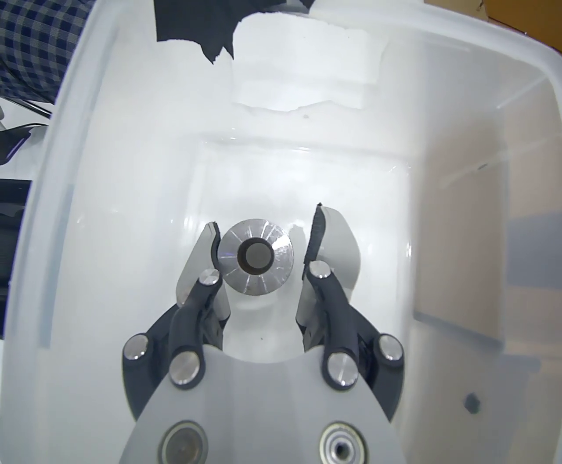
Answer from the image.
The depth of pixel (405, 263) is 15 centimetres.
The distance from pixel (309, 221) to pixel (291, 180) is 3 centimetres.
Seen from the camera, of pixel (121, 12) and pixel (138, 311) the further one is pixel (138, 311).
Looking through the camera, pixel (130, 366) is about 6 centimetres away.
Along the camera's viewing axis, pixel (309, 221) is 16 centimetres out.
